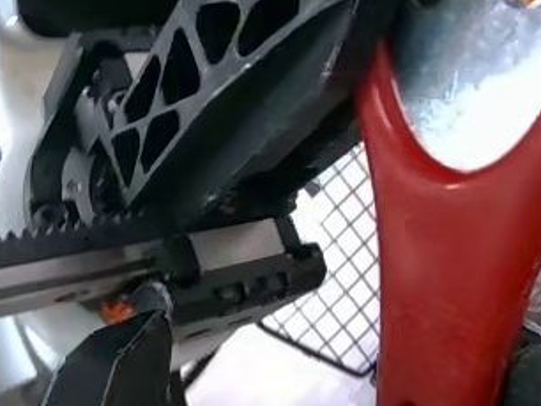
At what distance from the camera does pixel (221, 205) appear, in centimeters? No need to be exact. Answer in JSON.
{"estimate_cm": 12}
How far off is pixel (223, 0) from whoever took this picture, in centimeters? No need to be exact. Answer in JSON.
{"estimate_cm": 9}
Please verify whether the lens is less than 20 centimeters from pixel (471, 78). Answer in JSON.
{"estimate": true}
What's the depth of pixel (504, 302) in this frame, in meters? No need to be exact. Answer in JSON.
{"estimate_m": 0.07}
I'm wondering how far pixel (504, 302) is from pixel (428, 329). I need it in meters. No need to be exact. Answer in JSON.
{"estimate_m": 0.01}
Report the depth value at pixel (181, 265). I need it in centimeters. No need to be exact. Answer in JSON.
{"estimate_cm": 12}
